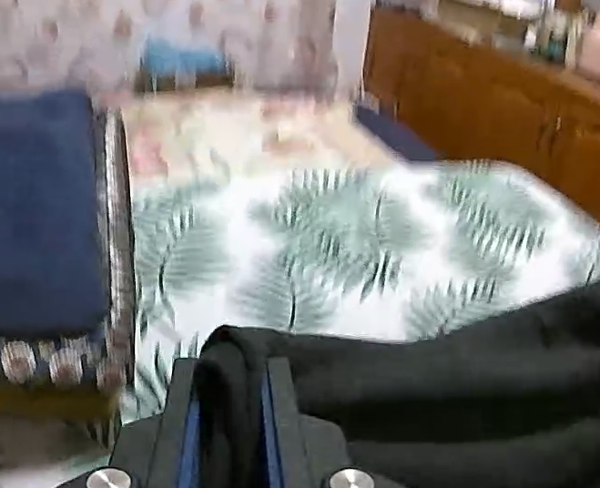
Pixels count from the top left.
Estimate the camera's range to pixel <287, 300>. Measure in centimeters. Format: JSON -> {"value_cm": 37.4}
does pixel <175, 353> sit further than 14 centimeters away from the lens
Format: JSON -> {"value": true}
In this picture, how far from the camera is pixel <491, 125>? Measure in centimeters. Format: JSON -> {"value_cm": 178.8}
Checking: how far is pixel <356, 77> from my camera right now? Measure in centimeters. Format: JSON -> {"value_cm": 241.0}
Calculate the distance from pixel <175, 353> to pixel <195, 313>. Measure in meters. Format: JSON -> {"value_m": 0.039}
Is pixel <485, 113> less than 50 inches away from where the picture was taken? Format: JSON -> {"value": false}
